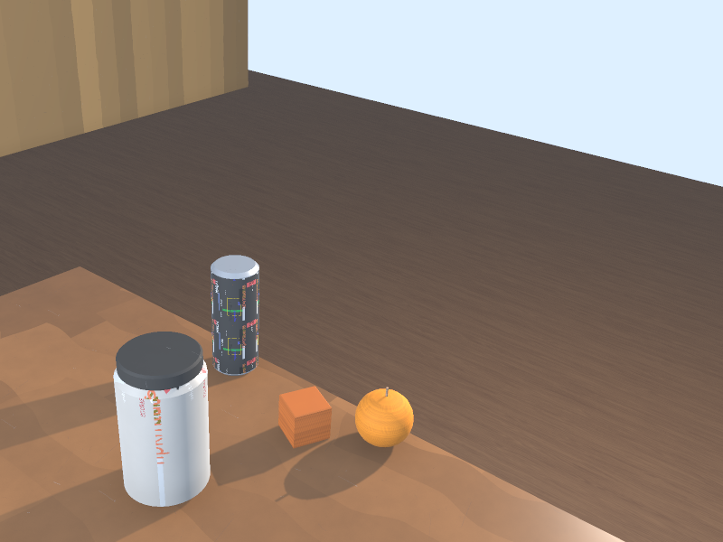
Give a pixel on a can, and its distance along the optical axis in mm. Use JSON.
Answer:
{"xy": [235, 314], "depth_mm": 806}

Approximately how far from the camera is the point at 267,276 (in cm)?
303.5

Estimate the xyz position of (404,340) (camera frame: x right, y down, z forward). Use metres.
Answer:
(0.157, 0.253, 2.674)

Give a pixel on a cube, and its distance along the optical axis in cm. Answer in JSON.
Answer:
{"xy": [305, 416], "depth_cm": 73.0}

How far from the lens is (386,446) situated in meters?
0.740

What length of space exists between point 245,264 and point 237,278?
2.7 centimetres

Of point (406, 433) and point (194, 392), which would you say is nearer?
point (194, 392)

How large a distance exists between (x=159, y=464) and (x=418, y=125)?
15.886ft

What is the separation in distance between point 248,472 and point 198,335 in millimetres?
257

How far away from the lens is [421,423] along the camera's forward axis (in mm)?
2253

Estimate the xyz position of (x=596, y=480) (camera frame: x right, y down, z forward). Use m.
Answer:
(0.670, 0.596, 2.082)

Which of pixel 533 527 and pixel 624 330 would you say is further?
pixel 624 330

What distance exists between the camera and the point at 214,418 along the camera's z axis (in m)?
0.777

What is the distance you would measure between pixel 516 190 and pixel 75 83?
269.7cm

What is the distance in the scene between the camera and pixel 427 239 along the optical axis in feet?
11.439

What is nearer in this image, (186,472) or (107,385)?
(186,472)

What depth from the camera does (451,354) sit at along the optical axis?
102.77 inches

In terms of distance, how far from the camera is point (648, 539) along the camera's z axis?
1895 mm

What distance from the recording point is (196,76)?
5344mm
